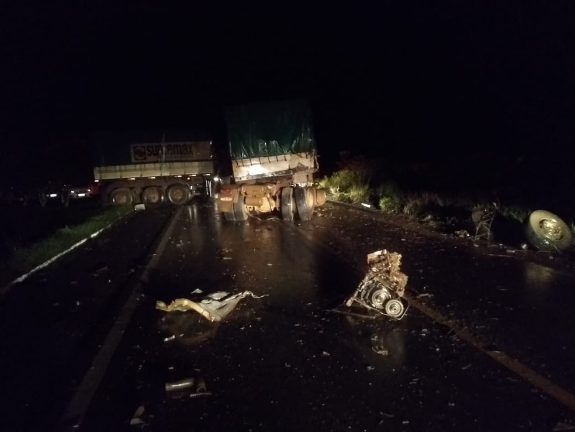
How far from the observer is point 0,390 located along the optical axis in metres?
5.74

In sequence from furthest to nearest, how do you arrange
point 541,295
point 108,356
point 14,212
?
point 14,212 → point 541,295 → point 108,356

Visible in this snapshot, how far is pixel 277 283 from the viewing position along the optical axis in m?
9.48

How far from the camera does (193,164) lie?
2891cm

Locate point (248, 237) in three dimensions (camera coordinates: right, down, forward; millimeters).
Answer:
(-1054, 570, 15078)

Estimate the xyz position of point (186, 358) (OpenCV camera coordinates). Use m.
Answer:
(-1.12, 1.58, 6.25)

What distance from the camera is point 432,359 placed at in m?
5.88

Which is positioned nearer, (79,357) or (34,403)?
(34,403)

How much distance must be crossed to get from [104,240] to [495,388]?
525 inches

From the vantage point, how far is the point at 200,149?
2898 cm

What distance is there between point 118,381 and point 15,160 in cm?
4969

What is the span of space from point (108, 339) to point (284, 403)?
3.02 meters

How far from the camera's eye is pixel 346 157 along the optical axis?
31062mm

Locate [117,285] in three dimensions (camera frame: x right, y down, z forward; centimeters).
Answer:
(-310, 126, 1027)

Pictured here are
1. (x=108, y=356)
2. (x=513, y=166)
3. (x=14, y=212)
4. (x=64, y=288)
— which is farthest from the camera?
(x=14, y=212)

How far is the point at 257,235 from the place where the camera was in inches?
609

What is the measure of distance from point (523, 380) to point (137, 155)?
1014 inches

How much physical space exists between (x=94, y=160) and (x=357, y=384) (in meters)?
25.9

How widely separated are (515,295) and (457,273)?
1.53 metres

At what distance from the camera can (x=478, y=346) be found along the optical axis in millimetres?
6188

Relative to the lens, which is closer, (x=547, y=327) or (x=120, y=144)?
(x=547, y=327)

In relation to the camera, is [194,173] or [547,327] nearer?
[547,327]

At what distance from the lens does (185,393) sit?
5.36m
